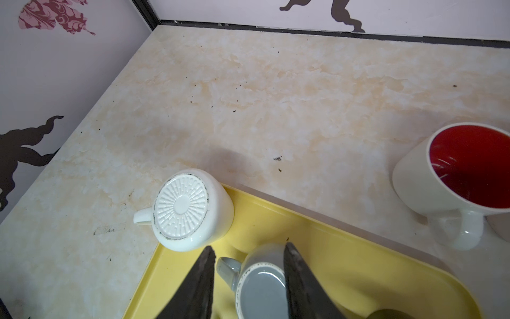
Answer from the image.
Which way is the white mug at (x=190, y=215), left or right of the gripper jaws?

Left

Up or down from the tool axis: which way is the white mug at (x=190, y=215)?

Down

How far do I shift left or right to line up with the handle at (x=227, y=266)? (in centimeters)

2.5 cm to the left

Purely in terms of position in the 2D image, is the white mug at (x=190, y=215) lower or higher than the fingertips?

Higher

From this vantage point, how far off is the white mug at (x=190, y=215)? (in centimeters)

20.8 cm

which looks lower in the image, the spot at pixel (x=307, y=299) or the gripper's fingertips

The spot at pixel (x=307, y=299)

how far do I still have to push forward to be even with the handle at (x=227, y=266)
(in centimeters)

6.5 cm

